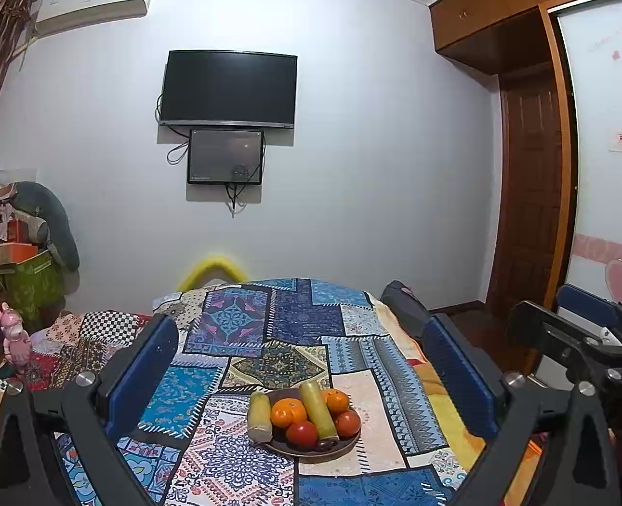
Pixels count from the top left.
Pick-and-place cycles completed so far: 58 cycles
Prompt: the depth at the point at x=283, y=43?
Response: ~140 cm

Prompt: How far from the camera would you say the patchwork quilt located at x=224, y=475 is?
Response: ~31 cm

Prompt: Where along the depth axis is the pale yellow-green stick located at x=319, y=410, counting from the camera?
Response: ~43 cm

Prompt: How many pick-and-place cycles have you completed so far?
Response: I have completed 58 pick-and-place cycles so far.

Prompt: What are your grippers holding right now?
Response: My grippers are not holding anything.

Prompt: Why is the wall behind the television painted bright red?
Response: The wall behind the television is not red; it is white or very pale.

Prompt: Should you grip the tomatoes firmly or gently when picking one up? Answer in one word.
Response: Gently

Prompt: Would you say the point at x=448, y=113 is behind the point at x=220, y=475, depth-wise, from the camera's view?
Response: yes

